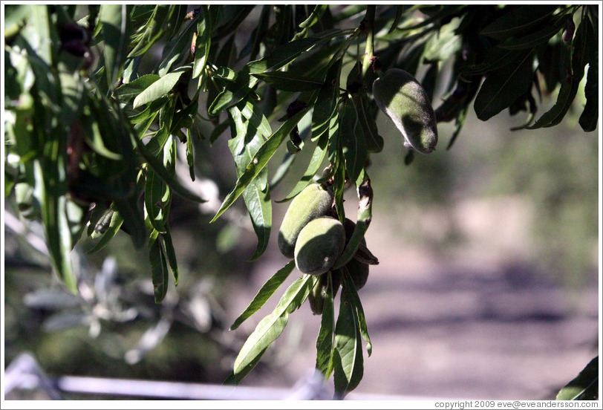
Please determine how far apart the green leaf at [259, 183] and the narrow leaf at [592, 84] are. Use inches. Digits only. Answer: 6.4
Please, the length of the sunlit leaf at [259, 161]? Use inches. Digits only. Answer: 2.3
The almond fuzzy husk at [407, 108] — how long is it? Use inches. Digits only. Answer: 1.5
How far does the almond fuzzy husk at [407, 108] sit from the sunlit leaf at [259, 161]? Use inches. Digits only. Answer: 2.6
